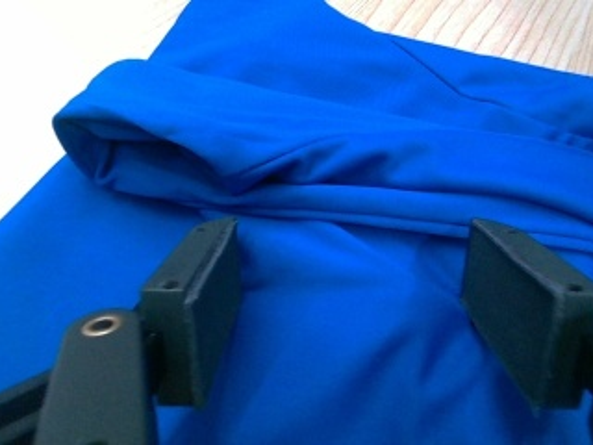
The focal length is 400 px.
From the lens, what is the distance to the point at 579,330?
0.06 metres

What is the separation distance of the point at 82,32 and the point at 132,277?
13.2 cm

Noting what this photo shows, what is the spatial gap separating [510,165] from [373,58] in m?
0.06

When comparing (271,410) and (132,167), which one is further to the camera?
(132,167)

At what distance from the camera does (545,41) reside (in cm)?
16.8

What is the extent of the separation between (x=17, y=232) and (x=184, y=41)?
80 mm

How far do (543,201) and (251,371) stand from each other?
0.08 m

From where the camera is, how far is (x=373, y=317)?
0.282 feet

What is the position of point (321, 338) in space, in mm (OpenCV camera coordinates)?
(5, 25, 85)

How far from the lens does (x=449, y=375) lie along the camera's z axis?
0.08 m

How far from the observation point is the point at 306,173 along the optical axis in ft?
0.32

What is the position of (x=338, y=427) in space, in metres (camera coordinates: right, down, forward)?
(0.008, 0.040, 0.078)

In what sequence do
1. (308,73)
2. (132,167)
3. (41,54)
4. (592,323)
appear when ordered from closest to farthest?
1. (592,323)
2. (132,167)
3. (308,73)
4. (41,54)

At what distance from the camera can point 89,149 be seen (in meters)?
0.10

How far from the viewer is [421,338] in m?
0.08

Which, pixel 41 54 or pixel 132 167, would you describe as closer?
pixel 132 167

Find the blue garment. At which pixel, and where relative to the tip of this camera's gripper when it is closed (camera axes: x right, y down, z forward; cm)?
(371, 186), offset (0.3, -1.6, -1.4)

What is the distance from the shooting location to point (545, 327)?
0.06 m
